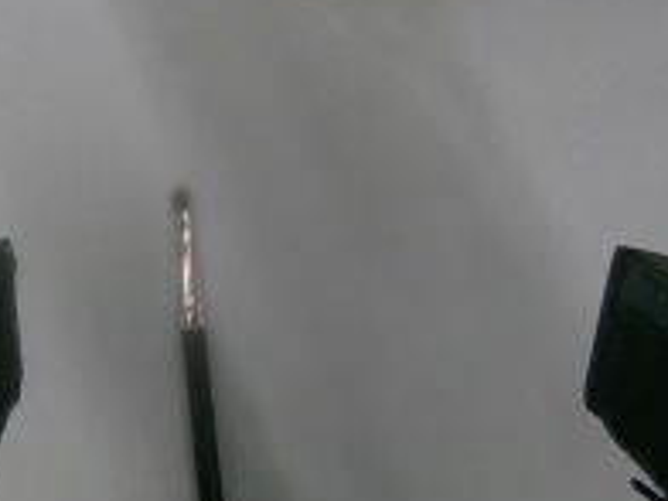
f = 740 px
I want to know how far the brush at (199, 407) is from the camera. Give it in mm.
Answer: Depth: 182mm.
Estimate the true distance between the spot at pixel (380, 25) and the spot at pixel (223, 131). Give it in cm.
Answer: Best guess: 5.6cm.
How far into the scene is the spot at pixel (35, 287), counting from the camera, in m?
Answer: The camera is 0.175m from the spot at pixel (35, 287).
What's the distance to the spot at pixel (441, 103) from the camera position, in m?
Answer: It's about 0.216m away.
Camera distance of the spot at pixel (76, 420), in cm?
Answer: 17.3cm, roughly.
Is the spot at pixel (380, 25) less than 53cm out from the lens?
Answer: yes
